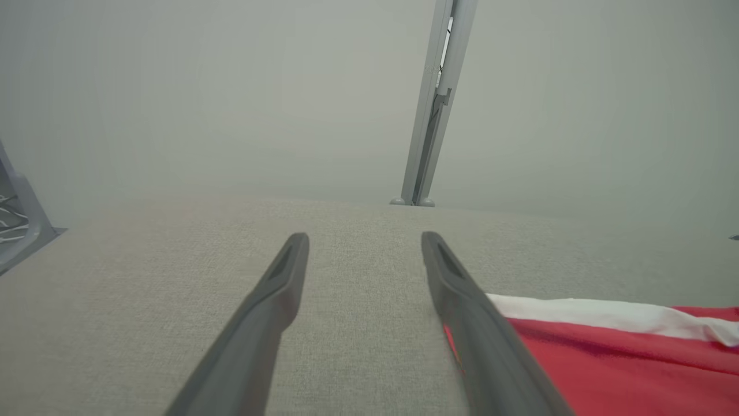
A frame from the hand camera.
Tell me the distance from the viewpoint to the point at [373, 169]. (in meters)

Looks like 0.641 meters.

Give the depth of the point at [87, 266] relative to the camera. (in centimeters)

Its depth is about 25.5 centimeters.

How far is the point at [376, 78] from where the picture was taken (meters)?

0.546 meters or so.

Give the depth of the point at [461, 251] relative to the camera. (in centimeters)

It's 31.6 centimeters away.

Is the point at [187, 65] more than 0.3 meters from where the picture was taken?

Yep.

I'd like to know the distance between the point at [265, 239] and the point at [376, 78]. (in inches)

roughly 15.2 inches

